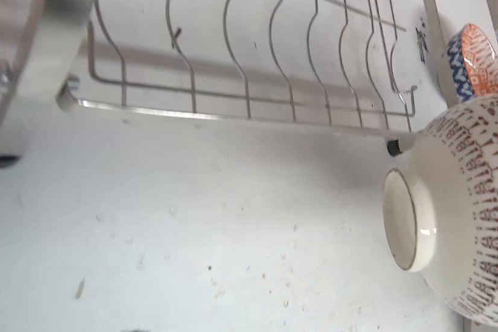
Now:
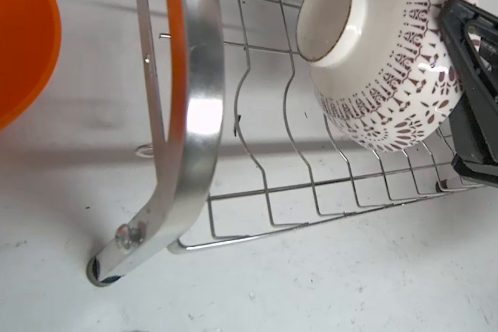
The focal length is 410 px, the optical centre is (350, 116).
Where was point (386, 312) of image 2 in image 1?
[321, 255]
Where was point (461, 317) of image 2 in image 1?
[400, 274]
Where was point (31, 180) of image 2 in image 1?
out of view
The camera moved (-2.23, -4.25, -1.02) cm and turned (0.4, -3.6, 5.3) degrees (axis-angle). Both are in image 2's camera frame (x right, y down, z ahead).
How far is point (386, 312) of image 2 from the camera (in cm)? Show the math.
Match in image 1: (321, 255)
Lens distortion: small, but non-square pixels can throw off triangulation
Depth ≈ 32.3 cm
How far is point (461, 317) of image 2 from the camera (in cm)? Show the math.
Match in image 1: (400, 274)
Lens distortion: small, but non-square pixels can throw off triangulation
Depth ≈ 38.1 cm
